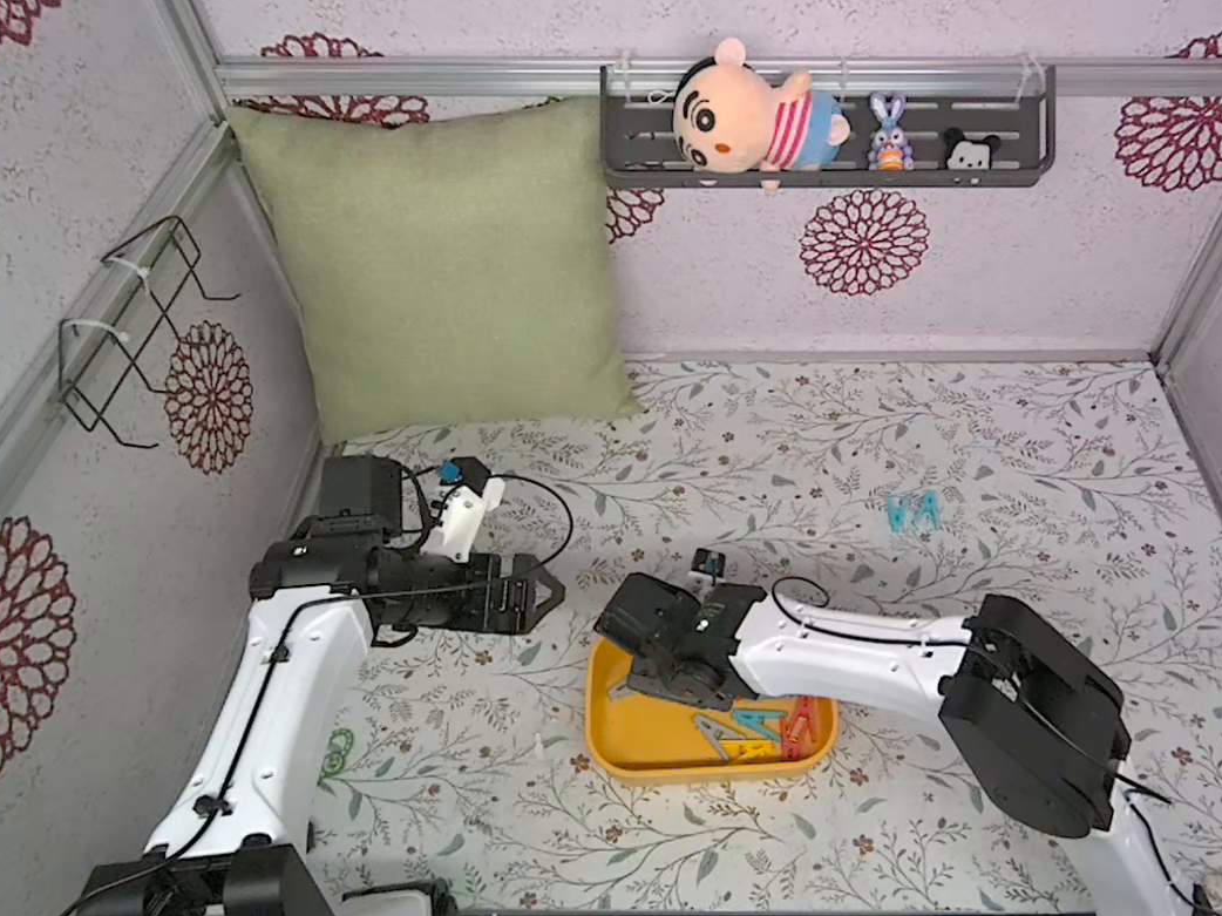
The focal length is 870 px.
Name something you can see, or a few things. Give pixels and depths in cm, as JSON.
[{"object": "cartoon boy plush doll", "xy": [731, 116], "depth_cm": 85.8}, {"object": "small blue rabbit figure", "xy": [891, 148], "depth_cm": 92.0}, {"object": "green cushion", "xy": [455, 271], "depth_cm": 98.5}, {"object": "black white mouse figure", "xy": [963, 153], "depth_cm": 93.7}]
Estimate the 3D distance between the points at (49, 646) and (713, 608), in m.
0.570
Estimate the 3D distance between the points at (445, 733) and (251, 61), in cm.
74.9
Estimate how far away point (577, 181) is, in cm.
96.4
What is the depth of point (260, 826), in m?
0.424
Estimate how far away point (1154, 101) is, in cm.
100.7
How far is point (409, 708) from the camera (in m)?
0.919
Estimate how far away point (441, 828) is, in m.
0.839
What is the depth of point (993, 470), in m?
1.121
